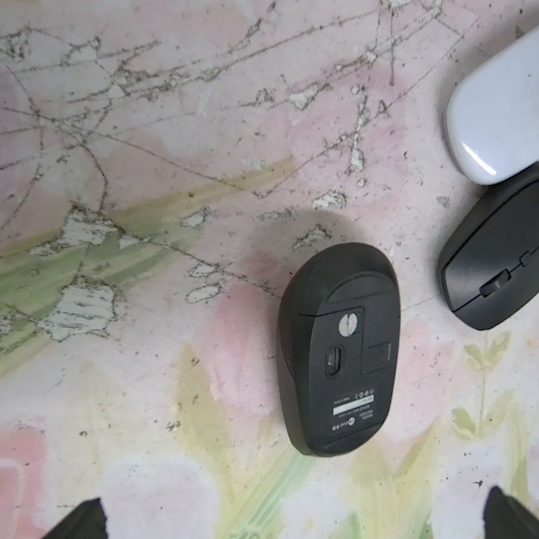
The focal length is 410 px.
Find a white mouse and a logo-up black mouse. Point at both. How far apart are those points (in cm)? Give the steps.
White mouse: at (518, 105), depth ≈ 20.6 cm
Logo-up black mouse: at (339, 302), depth ≈ 16.8 cm
Offset across the image ≈ 13.1 cm
Depth offset = 20.6 − 16.8 = 3.8 cm
Total distance = √(offset across the image² + depth offset²) = √(13.1² + 3.8²) = 13.6 cm
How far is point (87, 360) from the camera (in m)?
0.17
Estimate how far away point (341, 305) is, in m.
0.17
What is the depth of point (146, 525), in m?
0.18
